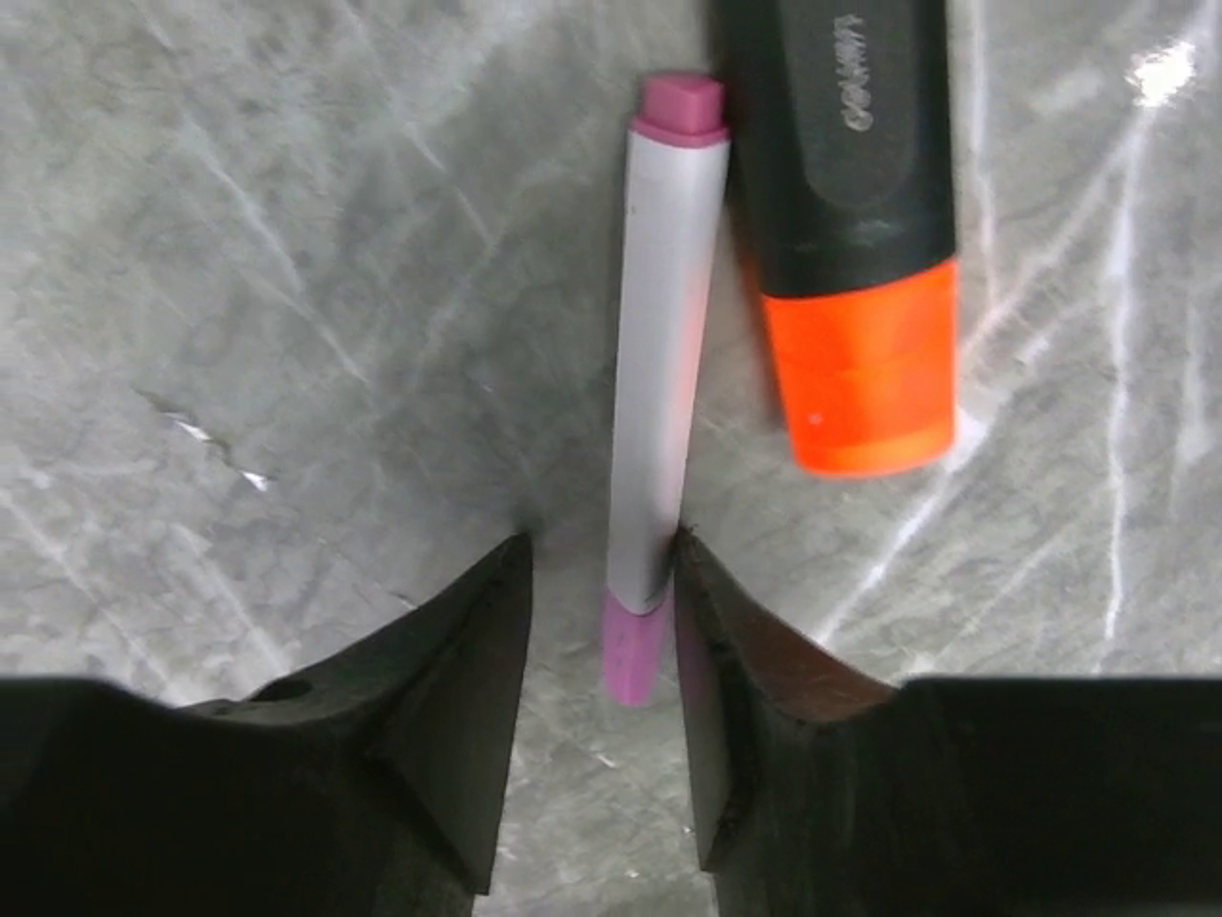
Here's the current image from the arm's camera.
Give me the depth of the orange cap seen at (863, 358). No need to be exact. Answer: around 11 cm
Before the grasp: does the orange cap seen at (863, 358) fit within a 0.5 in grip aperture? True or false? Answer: false
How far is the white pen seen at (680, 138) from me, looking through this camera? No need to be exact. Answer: around 10 cm
